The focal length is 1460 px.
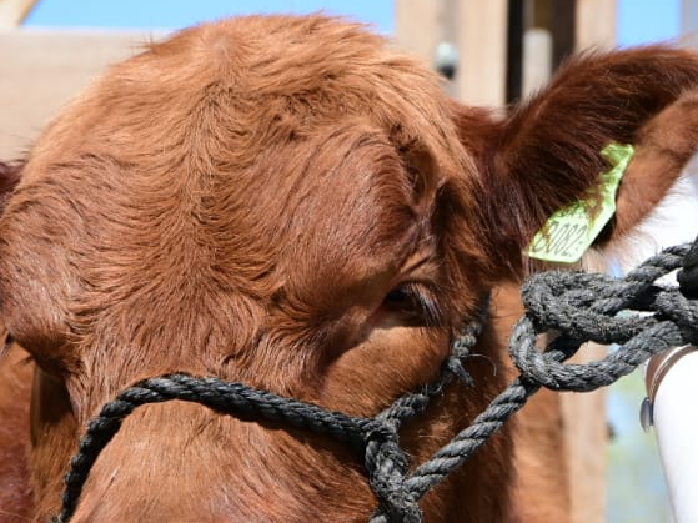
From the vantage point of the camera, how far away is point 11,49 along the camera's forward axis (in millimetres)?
3941

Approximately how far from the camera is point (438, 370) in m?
2.12

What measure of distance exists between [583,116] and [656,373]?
0.67 meters

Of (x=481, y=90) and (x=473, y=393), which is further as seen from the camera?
(x=481, y=90)

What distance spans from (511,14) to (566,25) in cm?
157

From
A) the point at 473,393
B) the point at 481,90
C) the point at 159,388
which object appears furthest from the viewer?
the point at 481,90

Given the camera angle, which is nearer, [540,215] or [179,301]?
[179,301]

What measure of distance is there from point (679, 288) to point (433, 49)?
2241mm

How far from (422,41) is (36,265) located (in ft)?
6.46

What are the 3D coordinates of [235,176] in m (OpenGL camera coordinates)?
(-0.16, 0.12, -2.03)

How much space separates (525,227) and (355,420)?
507 millimetres

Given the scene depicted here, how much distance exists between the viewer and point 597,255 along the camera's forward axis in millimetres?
2473

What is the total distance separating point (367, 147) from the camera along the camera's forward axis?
2.09 m

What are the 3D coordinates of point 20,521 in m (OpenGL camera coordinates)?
(-0.58, -0.46, -2.56)

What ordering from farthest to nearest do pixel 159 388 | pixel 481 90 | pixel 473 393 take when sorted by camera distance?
pixel 481 90, pixel 473 393, pixel 159 388

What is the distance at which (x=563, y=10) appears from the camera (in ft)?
14.4

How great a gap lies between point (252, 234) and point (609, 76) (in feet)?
1.93

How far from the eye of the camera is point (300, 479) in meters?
1.88

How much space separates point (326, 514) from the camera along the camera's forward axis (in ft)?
6.27

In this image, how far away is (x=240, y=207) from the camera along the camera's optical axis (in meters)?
1.99

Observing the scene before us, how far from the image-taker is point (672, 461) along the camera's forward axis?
1292 mm

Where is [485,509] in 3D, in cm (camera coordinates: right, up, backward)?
(21, -39, -226)

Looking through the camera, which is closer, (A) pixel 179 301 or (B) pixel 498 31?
(A) pixel 179 301
